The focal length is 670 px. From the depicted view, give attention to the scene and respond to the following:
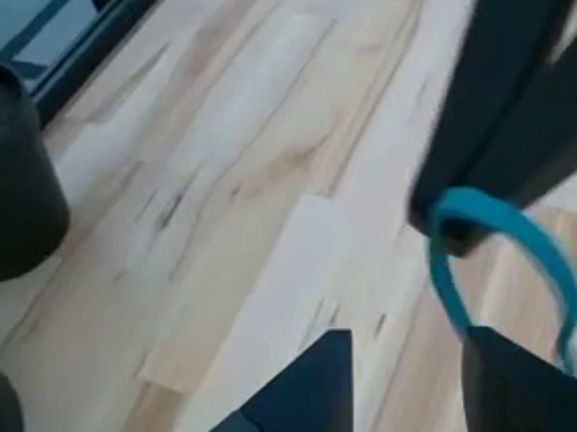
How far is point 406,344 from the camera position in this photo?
352 millimetres

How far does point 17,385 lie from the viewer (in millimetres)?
391

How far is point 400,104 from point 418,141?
0.134 ft

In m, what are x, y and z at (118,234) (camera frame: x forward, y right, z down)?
(0.449, -0.109, 0.013)

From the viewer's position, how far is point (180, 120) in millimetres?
509

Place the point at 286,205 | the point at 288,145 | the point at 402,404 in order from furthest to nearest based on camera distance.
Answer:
the point at 288,145 → the point at 286,205 → the point at 402,404

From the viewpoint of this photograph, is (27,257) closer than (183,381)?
No

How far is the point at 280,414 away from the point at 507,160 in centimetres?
4.3

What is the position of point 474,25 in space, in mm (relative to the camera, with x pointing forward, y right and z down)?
(89, 25, -26)

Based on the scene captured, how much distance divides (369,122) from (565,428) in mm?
409

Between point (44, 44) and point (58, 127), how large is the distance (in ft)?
5.408

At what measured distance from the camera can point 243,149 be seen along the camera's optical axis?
0.475m

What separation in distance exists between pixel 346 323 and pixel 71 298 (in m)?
0.174

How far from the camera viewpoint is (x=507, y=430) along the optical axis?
8.0 centimetres

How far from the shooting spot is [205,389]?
0.362 metres

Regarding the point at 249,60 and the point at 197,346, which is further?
the point at 249,60

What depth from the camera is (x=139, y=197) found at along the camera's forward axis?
0.466 meters

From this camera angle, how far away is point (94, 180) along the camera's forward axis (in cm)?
48.6

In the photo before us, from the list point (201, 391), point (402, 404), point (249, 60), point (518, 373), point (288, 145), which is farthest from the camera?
point (249, 60)

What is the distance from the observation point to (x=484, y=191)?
8.5 cm

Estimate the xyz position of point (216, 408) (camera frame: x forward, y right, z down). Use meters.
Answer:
(0.353, -0.037, 0.101)

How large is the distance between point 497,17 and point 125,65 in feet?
1.684

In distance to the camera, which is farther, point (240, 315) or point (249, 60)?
point (249, 60)
